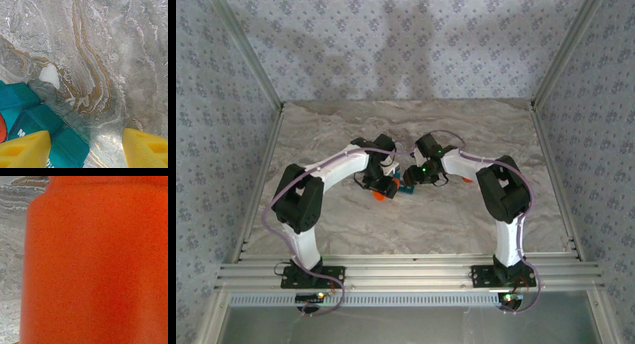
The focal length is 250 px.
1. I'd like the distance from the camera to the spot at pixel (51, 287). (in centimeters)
Maybe 5.9cm.
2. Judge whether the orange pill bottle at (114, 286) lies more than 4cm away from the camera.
yes
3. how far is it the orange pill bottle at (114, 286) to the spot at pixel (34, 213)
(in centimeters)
I get 2.9cm.
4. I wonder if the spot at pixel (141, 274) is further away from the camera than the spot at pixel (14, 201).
no
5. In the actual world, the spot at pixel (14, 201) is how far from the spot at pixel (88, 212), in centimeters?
About 6.9cm apart.
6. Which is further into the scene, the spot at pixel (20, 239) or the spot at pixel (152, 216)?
The spot at pixel (20, 239) lies farther out.
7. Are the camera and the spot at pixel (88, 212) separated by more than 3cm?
yes
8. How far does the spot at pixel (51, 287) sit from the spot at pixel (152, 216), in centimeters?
2.9cm or so.
